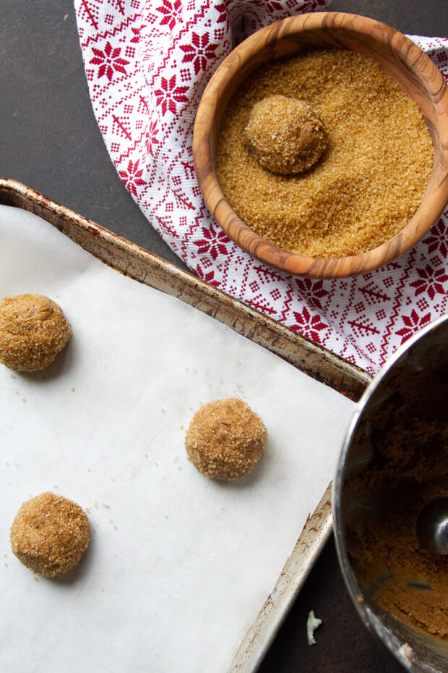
Confirm or deny: the cookie dough ball at pixel 50,534 is wider than 0.06 metres. Return a boolean.
False
will need to grip the sugar-coated dough ball at pixel 225,439, how wide is it
I need it in metres.
0.038
camera to the sugar-coated dough ball at pixel 225,439 distance pls
I need it in metres.
0.388
